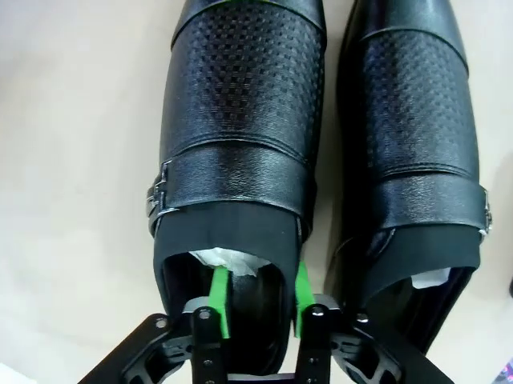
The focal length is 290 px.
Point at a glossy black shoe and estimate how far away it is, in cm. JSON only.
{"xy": [234, 187], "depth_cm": 10.1}
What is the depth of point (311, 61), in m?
0.12
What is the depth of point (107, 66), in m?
0.17
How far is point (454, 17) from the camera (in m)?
0.12
